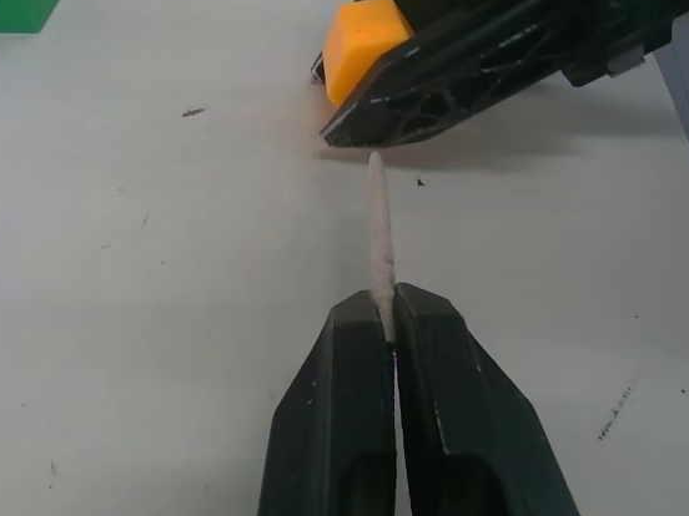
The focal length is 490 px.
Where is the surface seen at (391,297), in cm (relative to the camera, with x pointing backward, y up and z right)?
(-9.6, -0.8, 0.9)

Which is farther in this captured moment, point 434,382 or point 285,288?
point 285,288

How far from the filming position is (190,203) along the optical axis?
0.144m

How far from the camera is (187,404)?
4.49 inches

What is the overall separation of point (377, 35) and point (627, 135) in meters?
0.088

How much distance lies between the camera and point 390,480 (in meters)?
0.060

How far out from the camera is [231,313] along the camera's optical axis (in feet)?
0.409

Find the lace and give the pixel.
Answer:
(377, 228)

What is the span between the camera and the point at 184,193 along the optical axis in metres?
0.146

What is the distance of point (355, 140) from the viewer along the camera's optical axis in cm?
14.7

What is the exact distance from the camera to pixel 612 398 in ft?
0.371

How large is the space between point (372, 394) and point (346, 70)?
10.4 centimetres

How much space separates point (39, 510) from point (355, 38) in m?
0.137

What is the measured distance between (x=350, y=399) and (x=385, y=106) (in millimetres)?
93

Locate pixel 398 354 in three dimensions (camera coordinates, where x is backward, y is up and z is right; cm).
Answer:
(-7.9, -1.6, 0.9)

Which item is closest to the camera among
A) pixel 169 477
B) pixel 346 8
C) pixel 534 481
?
pixel 534 481

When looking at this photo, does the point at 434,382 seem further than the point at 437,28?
No

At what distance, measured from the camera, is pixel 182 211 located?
143 millimetres
